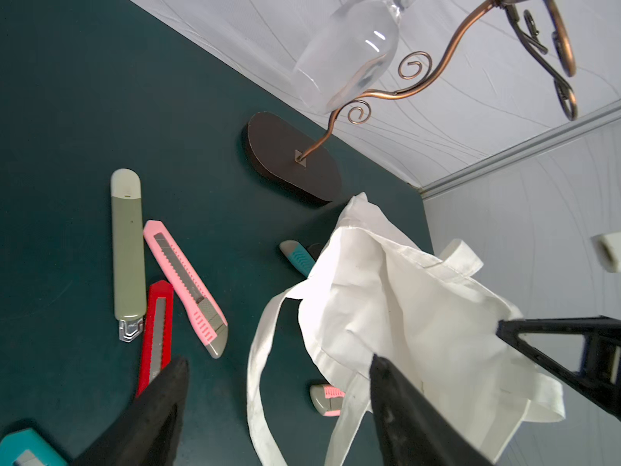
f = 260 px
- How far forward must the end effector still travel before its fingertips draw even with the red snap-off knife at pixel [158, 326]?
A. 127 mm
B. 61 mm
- A
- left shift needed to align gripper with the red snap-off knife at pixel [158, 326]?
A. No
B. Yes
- B
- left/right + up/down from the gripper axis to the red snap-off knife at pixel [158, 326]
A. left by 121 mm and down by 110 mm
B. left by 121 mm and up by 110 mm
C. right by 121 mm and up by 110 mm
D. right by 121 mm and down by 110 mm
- A
